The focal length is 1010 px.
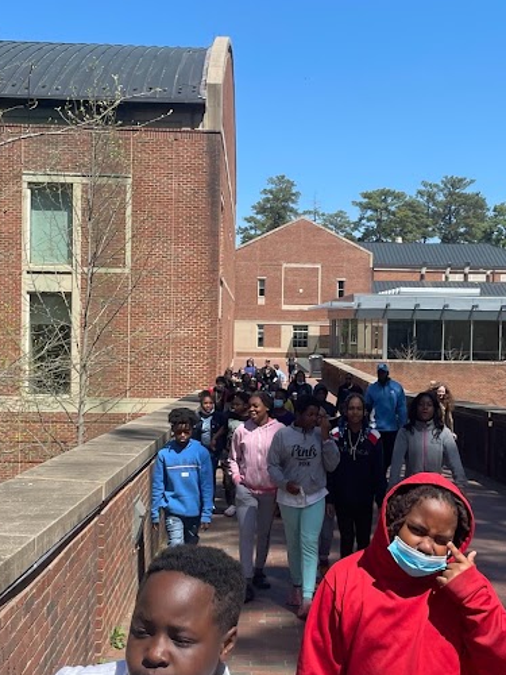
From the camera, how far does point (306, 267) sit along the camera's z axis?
7598 cm

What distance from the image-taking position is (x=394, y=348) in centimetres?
4472

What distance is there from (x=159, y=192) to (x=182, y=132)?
142 centimetres

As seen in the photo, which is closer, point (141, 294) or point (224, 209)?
point (141, 294)

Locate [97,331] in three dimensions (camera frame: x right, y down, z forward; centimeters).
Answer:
(-338, -13, 2206)

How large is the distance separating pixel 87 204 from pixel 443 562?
2014 cm

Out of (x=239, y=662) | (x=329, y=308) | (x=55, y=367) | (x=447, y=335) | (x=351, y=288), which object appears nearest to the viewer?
(x=239, y=662)

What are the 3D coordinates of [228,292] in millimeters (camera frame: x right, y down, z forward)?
(-846, -1582, 35408)

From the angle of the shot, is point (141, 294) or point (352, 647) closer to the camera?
point (352, 647)

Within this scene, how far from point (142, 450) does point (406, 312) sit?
37.2 metres

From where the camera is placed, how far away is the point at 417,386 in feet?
126

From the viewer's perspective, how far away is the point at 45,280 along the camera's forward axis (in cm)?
2263

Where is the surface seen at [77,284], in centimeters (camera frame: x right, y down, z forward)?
(-386, -117, 2237)

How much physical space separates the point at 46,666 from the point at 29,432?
17.4 m

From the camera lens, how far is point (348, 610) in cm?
278

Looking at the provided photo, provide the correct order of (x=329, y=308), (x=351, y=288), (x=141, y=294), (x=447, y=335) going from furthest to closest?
(x=351, y=288) > (x=329, y=308) > (x=447, y=335) > (x=141, y=294)

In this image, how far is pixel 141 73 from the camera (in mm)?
24177

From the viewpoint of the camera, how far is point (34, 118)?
22261 millimetres

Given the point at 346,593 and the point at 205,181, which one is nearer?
the point at 346,593

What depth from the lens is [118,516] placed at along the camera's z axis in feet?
22.5

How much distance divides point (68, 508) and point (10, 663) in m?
1.06

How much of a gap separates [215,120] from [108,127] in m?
4.24

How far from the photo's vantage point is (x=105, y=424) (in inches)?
847
